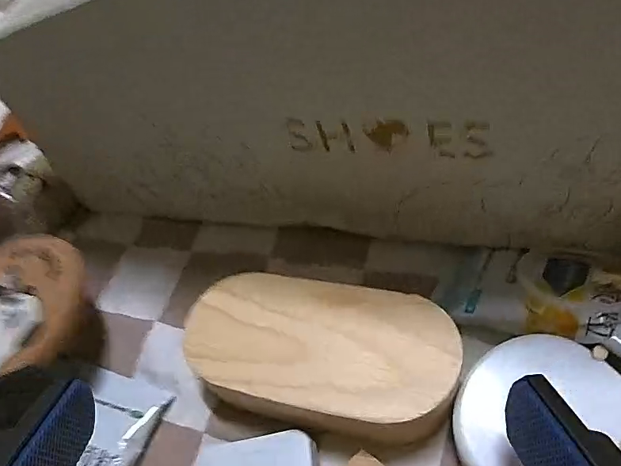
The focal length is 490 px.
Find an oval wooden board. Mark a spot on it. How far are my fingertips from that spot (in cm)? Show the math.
Where the fingertips would meet: at (306, 371), depth ≈ 12.9 cm
Oval wooden board: at (366, 363), depth ≈ 13.8 cm
Forward = object depth - fingertip depth = 13.8 - 12.9 = 0.9 cm
Right of the fingertips ≈ 1.7 cm
Down from the fingertips ≈ 0.0 cm
Straight-line distance = sqrt(forward^2 + right^2 + down^2) = sqrt(0.9^2 + 1.7^2 + 0.0^2) = 1.9 cm
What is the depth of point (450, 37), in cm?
10.9
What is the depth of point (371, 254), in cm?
18.8
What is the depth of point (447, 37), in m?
0.11
